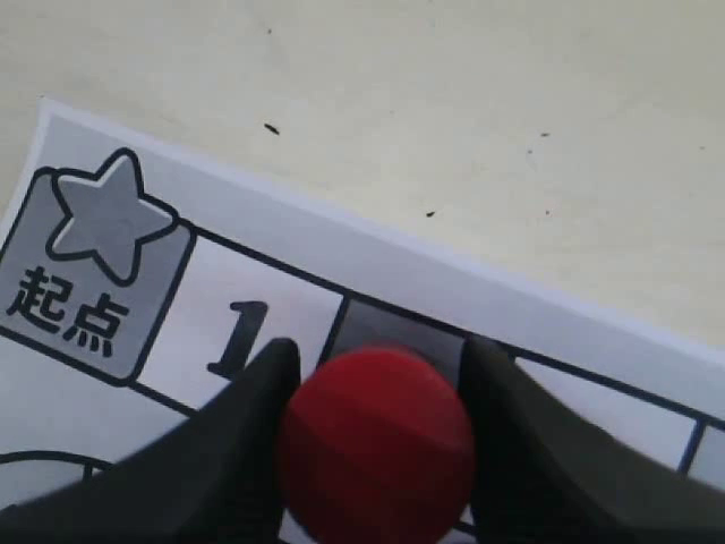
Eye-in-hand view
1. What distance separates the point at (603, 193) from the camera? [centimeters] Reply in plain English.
By my estimate, the point at (603, 193) is 14.8 cm from the camera.
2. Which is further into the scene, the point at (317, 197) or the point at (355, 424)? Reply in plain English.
Of the point at (317, 197) and the point at (355, 424), the one farther from the camera is the point at (317, 197).
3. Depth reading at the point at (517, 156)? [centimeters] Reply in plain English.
Along the camera's viewing axis, the point at (517, 156) is 15.2 cm out.
